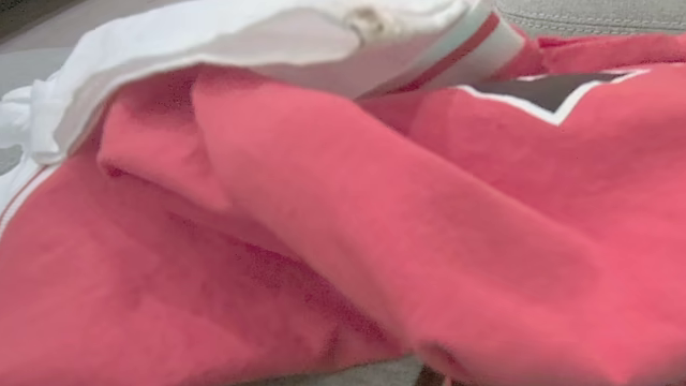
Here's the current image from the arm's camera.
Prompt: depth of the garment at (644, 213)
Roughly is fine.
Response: 9 cm.

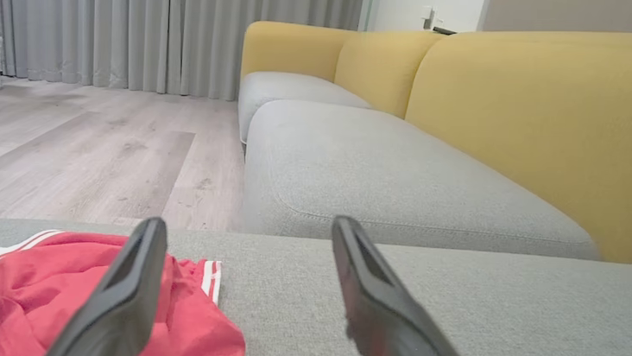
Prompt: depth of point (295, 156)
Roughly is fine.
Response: 85 cm.

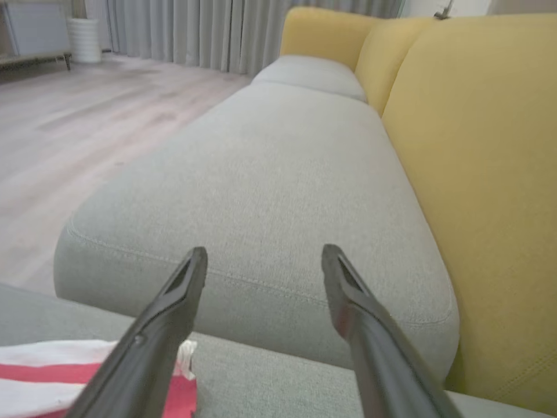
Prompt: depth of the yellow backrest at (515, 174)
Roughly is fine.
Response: 40 cm.

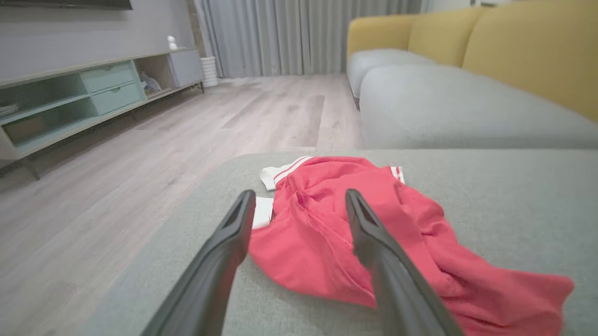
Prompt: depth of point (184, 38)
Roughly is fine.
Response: 279 cm.

